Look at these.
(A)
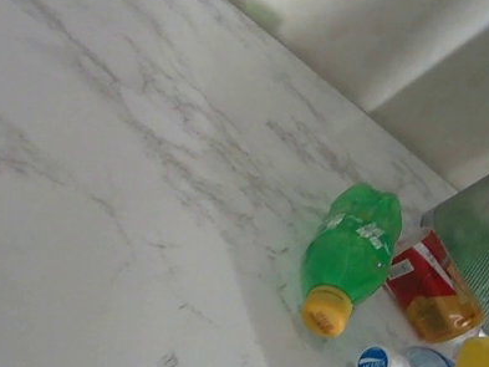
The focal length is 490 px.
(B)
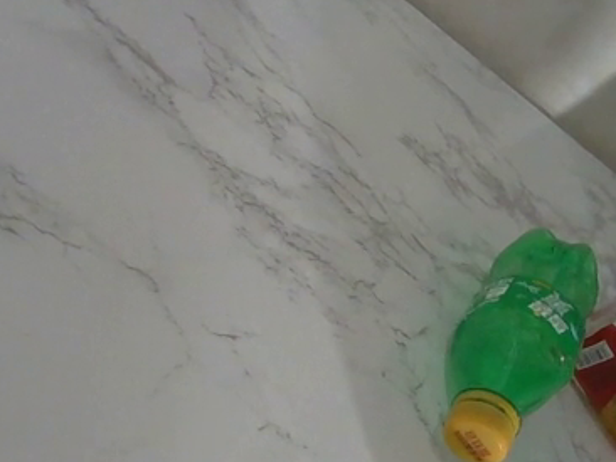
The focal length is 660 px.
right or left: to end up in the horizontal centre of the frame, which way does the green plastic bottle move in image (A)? left
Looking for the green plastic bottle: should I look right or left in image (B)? right
